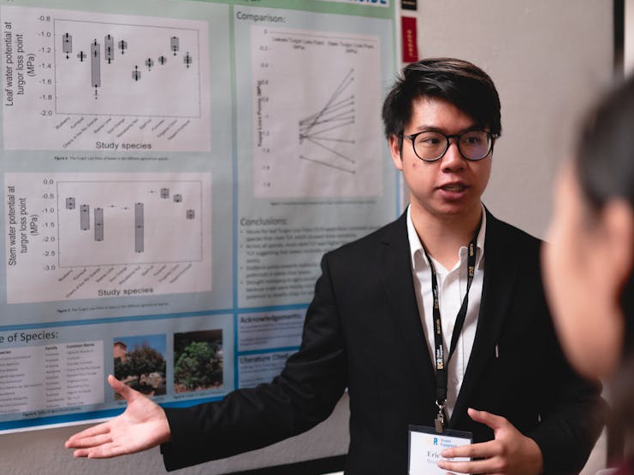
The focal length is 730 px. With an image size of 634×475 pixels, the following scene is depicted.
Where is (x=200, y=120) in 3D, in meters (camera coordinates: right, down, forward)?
(-0.31, -0.31, 1.92)

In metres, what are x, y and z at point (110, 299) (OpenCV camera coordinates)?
(-0.52, 0.16, 1.81)

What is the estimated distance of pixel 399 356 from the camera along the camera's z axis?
1712 millimetres

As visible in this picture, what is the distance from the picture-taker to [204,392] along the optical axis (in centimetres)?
195

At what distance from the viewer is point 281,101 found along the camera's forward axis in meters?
2.04

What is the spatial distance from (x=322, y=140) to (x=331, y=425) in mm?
831

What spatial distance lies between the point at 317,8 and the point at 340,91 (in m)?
0.24

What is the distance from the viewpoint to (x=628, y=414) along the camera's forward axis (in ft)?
1.99

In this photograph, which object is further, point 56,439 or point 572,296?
point 56,439

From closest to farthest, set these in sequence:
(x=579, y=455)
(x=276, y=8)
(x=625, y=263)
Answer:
(x=625, y=263) → (x=579, y=455) → (x=276, y=8)

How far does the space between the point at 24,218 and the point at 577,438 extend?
4.47 ft

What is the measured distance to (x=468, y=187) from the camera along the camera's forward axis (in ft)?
5.64

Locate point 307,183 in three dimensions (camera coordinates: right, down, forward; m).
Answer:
(-0.03, -0.16, 2.10)

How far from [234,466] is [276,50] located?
1.15 m

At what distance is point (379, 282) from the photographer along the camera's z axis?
5.75 ft

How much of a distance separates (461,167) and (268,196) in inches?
22.4

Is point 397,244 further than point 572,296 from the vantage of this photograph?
Yes

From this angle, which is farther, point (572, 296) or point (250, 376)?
point (250, 376)

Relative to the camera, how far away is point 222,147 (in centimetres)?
195

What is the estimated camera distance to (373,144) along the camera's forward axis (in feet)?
7.24

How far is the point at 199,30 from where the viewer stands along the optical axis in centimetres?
191

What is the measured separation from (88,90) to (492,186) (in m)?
1.33

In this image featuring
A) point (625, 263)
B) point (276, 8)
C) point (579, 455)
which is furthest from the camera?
point (276, 8)
